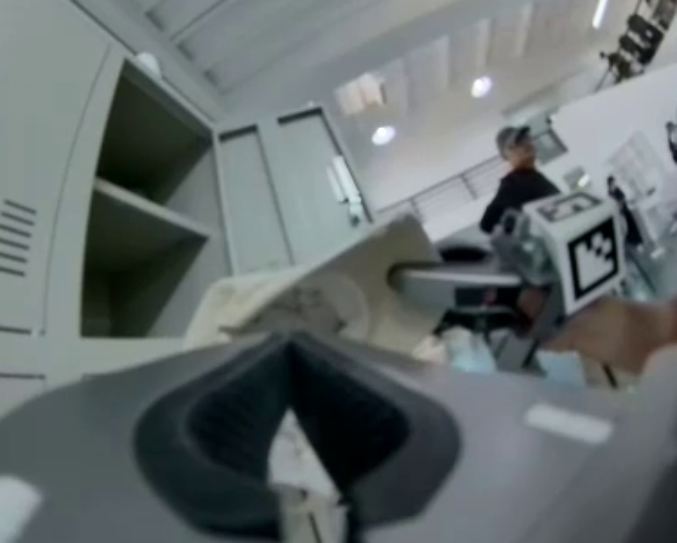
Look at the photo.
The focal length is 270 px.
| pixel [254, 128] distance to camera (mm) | 499 |
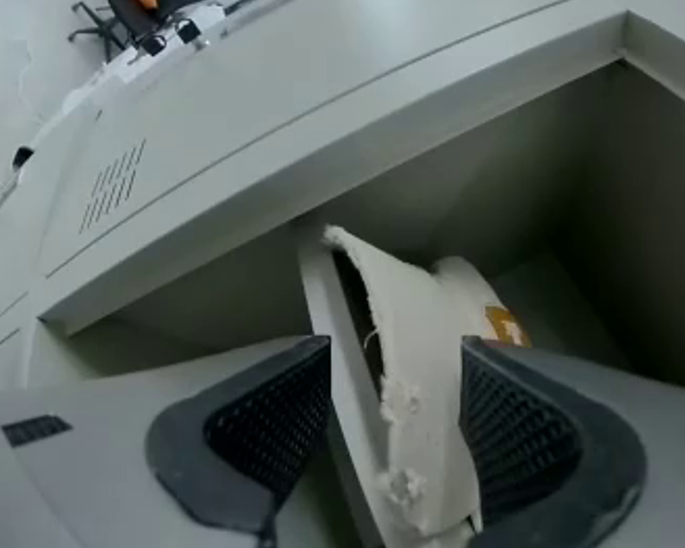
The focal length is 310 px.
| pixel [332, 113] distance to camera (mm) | 141 |
